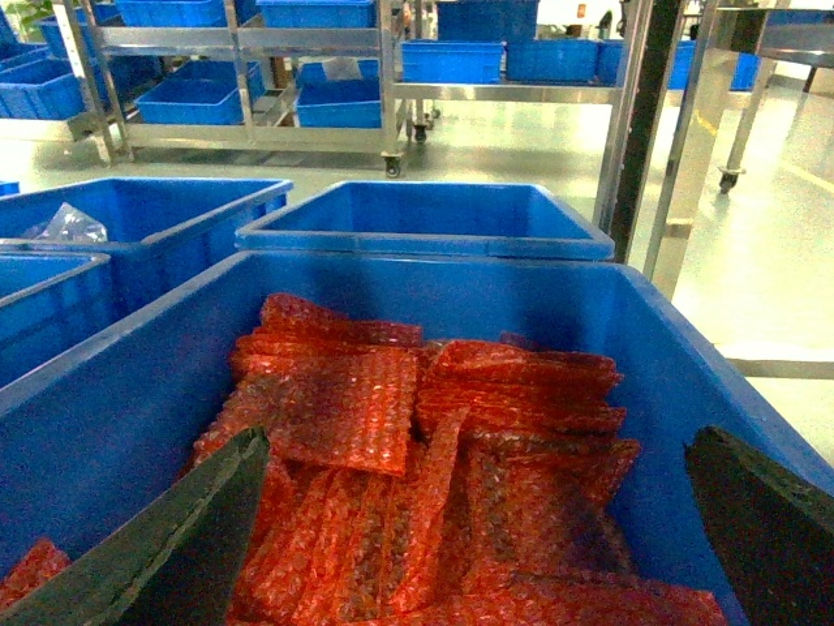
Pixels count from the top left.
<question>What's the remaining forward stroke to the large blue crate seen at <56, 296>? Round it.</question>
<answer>28 cm along the approach axis.</answer>
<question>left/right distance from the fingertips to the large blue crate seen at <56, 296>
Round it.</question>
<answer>Close to 30 cm to the left.</answer>
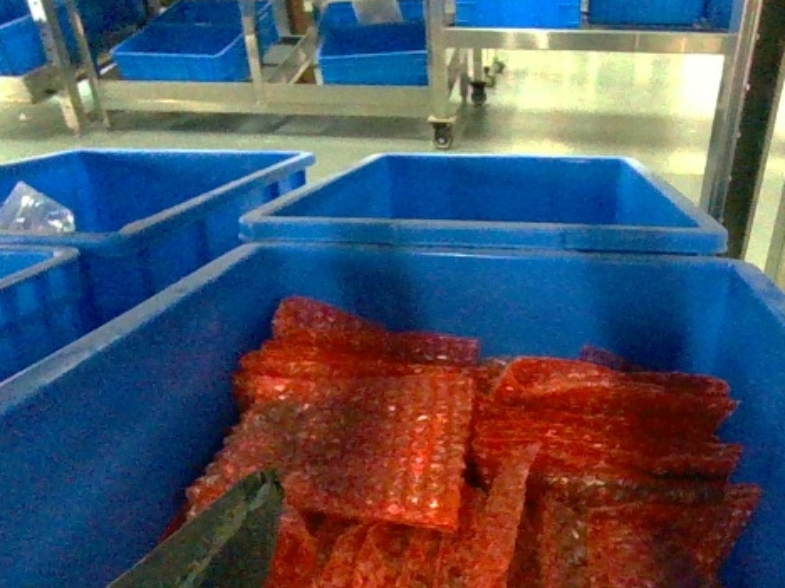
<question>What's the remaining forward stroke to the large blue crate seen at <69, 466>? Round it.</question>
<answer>14 cm along the approach axis.</answer>
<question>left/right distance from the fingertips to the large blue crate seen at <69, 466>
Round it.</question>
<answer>Close to 19 cm to the left.</answer>
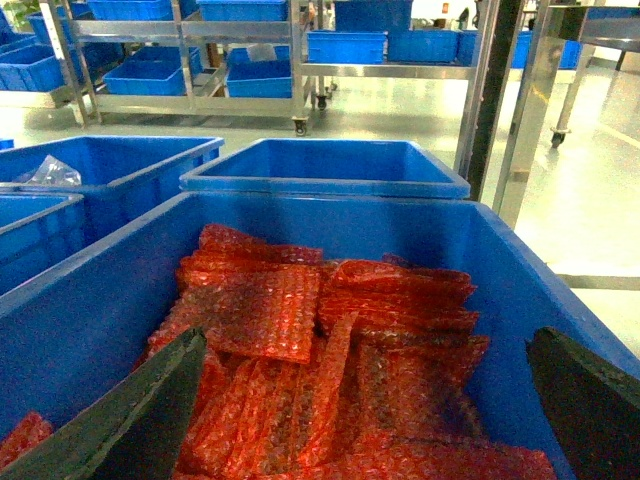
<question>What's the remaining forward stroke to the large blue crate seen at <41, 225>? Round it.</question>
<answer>28 cm along the approach axis.</answer>
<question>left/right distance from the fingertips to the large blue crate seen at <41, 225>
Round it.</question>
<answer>Close to 30 cm to the left.</answer>
